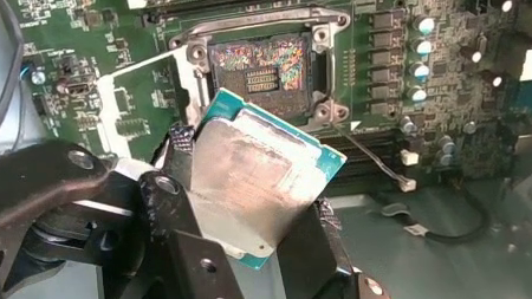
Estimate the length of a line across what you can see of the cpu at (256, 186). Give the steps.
Actual size: about 3.9 cm
Opposite edges: (191, 151), (300, 211)
Size in pixels = sqrt((300 - 191)^2 + (211 - 151)^2) = 124 px
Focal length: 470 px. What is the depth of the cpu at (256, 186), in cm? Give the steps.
Distance from the camera = focal length * actual size / size in pixels = 470 * 3.9 / 124 = 14.8 cm
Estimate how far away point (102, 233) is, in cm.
10.7
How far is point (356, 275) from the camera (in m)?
0.122
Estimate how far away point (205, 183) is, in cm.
14.4
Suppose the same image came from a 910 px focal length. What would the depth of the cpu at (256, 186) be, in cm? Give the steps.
Distance from the camera = focal length * actual size / size in pixels = 910 * 3.9 / 124 = 28.6 cm
